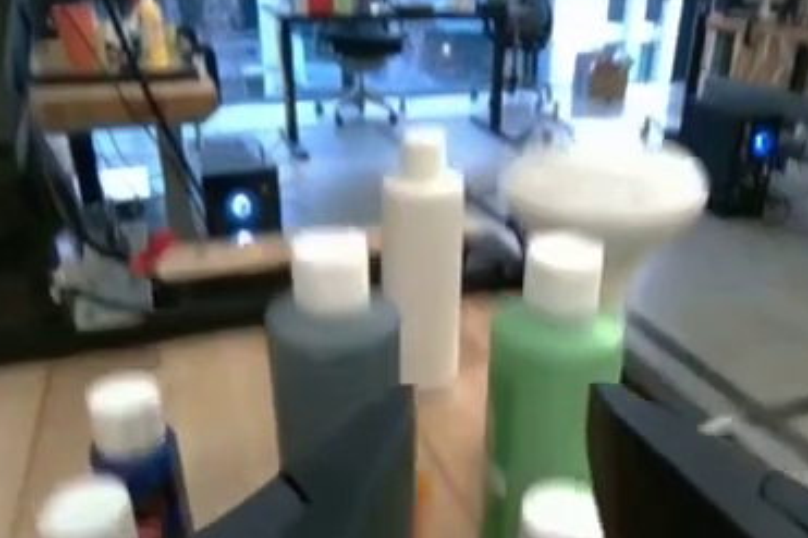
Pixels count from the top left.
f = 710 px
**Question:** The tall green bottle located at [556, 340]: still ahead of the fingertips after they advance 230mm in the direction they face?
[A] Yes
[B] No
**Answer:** [B] No

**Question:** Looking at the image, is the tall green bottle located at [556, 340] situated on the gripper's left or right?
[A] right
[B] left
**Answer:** [A] right

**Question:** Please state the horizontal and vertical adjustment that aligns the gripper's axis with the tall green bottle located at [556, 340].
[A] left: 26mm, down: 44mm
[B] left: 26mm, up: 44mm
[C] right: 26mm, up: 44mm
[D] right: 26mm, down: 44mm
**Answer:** [D] right: 26mm, down: 44mm

